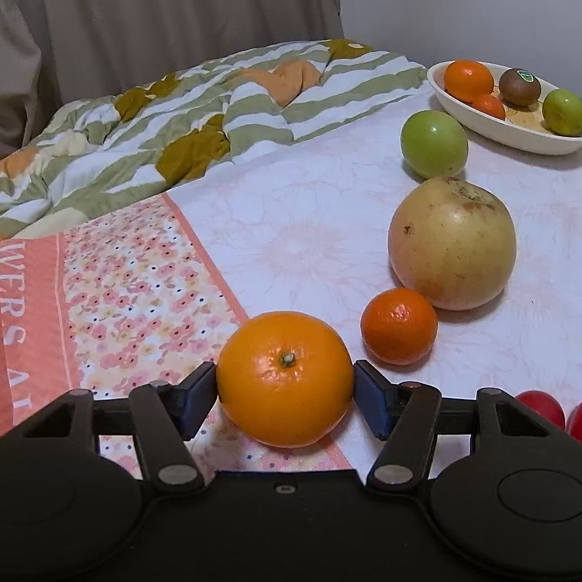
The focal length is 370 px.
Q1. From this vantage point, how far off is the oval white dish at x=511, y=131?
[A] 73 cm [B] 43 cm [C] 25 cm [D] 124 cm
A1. [C] 25 cm

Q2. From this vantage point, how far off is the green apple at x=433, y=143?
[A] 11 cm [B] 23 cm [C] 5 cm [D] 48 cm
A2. [B] 23 cm

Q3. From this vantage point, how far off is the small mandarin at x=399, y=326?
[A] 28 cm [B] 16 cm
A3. [B] 16 cm

